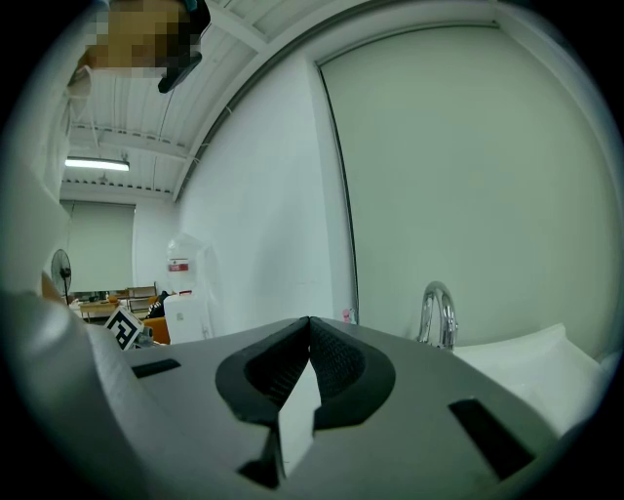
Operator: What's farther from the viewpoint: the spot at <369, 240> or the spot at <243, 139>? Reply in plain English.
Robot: the spot at <243, 139>
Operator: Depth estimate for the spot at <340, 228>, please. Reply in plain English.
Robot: Looks like 554 mm.
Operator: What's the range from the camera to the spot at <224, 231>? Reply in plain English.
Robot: The depth is 933 mm.
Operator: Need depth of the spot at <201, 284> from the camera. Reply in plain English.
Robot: Approximately 1170 mm.
